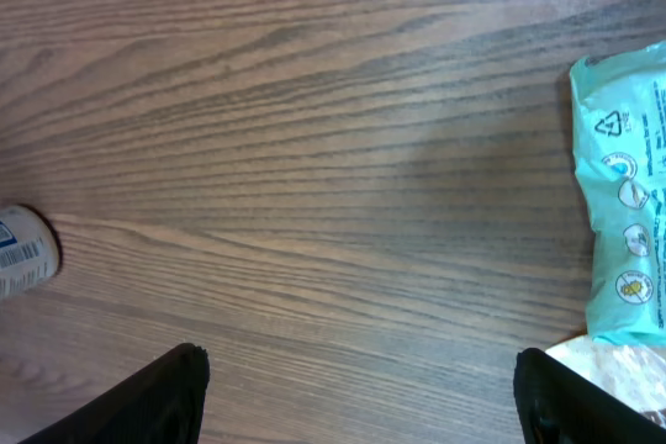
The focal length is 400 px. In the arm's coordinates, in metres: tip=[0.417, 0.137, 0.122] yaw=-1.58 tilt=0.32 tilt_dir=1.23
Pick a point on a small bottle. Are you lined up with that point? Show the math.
Small bottle: pixel (17, 244)
Going straight down, the gripper lands at: (443, 212)
Error right in the image ≈ -0.304 m
Error up in the image ≈ -0.048 m
Image right, in the arm's axes = (cos(yaw), sin(yaw)) = (cos(-1.58), sin(-1.58)) = (-0.009, -1.000)
Image up, in the arm's axes = (-sin(yaw), cos(yaw)) = (1.000, -0.009)
Move = error right × image right + error up × image up = -0.304 × (-0.009, -1.000) + (-0.048) × (1.000, -0.009) = (-0.045, 0.304) m
New position = tip + move = (0.417, 0.137) + (-0.045, 0.304) = (0.372, 0.441) m
Length of the move = √((-0.045)² + 0.304²) = 0.307 m
Lined up (within 0.02 m)? 0.307 ≥ 0.02, so no
